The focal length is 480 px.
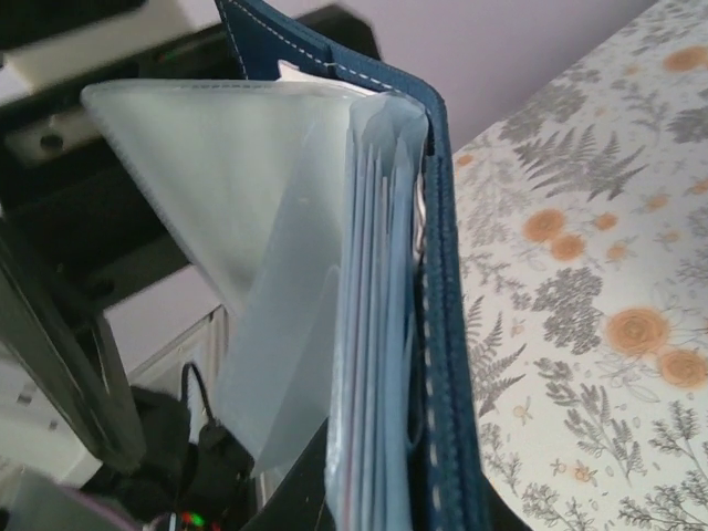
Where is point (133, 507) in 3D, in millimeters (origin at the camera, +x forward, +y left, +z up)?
(400, 183, -201)

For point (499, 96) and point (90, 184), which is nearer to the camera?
point (90, 184)

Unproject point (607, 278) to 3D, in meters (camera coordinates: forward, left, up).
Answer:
(0.376, -0.208, -0.010)

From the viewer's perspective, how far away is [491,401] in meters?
0.37

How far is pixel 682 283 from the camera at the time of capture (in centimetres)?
33.7

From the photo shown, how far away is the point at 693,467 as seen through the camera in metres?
0.27

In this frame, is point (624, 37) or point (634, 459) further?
point (624, 37)

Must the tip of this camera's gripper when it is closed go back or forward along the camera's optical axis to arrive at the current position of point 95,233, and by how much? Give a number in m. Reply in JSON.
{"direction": "forward", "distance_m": 0.063}

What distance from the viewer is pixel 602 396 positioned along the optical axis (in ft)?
1.06

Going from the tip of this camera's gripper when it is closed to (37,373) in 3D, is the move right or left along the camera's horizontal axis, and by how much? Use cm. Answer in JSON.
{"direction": "left", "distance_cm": 7.7}

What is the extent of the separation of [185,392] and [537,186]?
1.642ft

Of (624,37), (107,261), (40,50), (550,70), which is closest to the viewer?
(40,50)

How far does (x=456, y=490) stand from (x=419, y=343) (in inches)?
0.76

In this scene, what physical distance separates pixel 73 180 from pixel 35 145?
0.045 feet

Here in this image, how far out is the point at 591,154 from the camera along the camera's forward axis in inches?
18.55

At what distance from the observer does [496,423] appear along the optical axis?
0.36 metres

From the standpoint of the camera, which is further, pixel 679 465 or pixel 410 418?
pixel 679 465

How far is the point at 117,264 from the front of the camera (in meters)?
0.17

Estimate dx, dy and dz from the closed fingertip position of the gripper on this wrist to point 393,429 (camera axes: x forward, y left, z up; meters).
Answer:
(-0.036, 0.003, 0.014)

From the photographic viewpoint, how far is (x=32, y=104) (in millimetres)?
138

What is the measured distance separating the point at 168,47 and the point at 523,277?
1.190 feet

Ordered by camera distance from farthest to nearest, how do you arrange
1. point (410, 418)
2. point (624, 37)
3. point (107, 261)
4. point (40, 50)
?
point (624, 37), point (107, 261), point (40, 50), point (410, 418)

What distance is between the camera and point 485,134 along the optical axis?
1.973 ft

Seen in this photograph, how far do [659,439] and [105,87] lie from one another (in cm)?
34.3

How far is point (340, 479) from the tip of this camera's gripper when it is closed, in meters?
0.04

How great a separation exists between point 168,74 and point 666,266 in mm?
369

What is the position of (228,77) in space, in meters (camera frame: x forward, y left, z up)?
(0.145, 0.038, 0.056)
